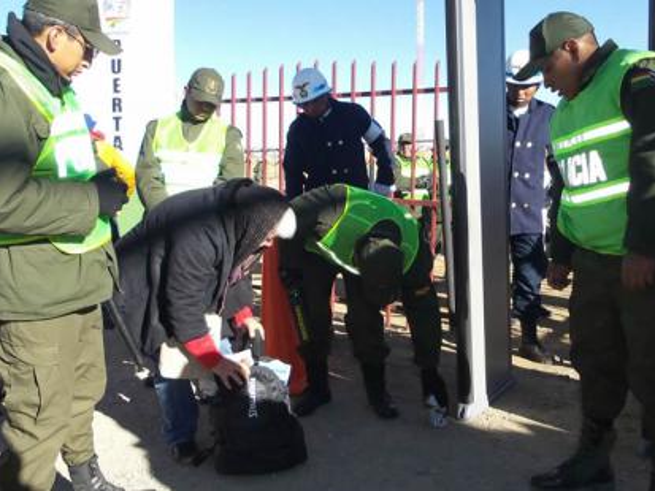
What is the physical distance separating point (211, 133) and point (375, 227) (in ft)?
5.11

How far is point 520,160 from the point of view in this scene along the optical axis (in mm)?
4557

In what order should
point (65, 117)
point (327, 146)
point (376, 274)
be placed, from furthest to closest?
point (327, 146) > point (376, 274) > point (65, 117)

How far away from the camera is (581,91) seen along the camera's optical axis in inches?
104

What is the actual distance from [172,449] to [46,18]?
2034 mm

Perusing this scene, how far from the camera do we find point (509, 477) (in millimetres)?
3090

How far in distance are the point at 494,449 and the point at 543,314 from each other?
2.72 metres

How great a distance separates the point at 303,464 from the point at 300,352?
81cm

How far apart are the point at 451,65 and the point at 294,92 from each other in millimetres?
1598

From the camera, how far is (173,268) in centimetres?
260

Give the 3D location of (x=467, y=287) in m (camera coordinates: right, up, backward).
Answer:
(0.70, -0.21, -3.55)

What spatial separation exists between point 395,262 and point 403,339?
7.24 feet

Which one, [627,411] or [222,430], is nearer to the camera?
[222,430]

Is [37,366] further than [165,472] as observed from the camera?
No

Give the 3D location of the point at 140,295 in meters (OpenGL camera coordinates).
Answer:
(-0.75, -0.20, -2.80)

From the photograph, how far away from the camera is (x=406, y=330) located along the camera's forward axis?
18.2ft

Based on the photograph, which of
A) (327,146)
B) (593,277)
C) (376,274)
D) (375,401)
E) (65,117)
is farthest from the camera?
(327,146)

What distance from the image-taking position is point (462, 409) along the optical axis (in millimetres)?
3681

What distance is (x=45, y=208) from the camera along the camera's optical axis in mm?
2035

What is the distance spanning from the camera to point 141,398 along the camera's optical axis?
4.21 metres

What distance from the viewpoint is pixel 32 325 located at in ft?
7.29

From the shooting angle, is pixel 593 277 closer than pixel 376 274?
Yes

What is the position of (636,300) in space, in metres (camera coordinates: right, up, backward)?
(1.11, -0.20, -2.55)
